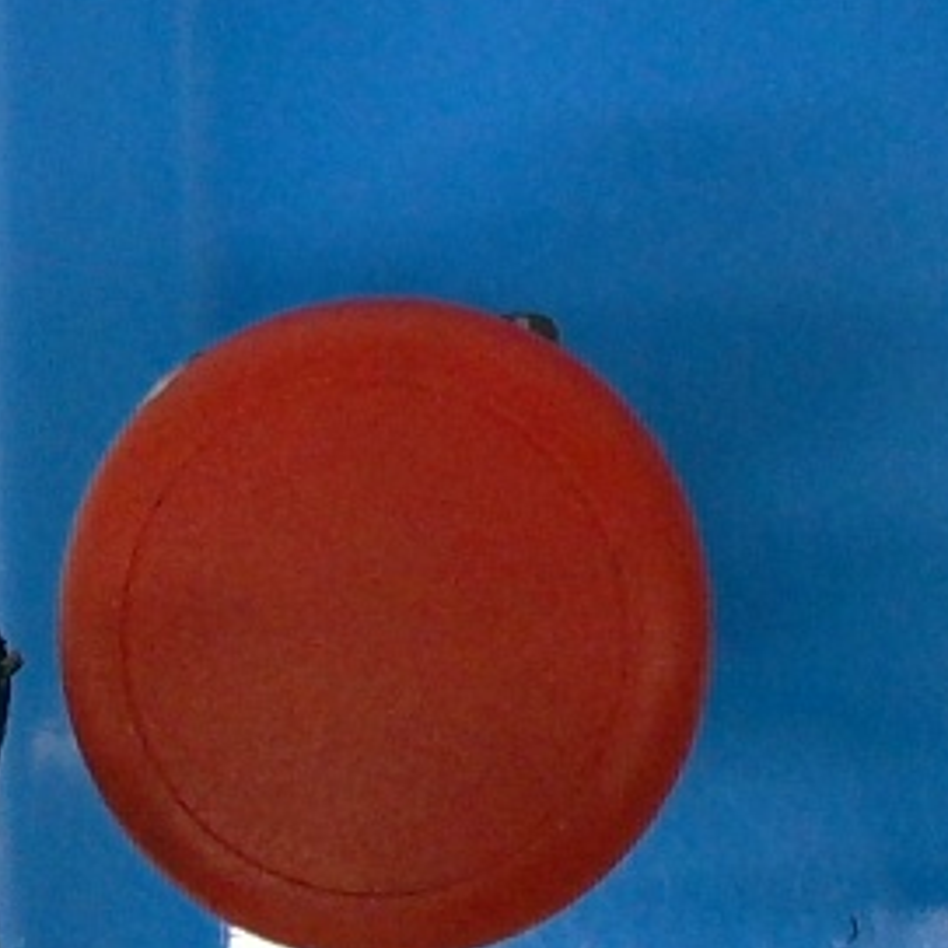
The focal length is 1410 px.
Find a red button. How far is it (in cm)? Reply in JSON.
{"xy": [386, 627], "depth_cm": 8.2}
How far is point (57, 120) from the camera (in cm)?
14.6
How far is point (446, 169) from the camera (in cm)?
15.5
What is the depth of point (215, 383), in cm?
8.5
